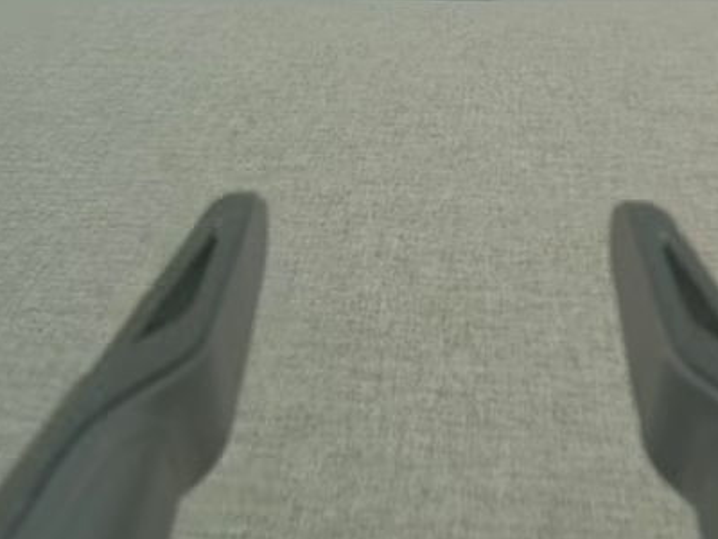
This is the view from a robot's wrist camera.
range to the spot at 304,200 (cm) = 25.5
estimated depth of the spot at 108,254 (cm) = 24.9
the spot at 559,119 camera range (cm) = 27.4
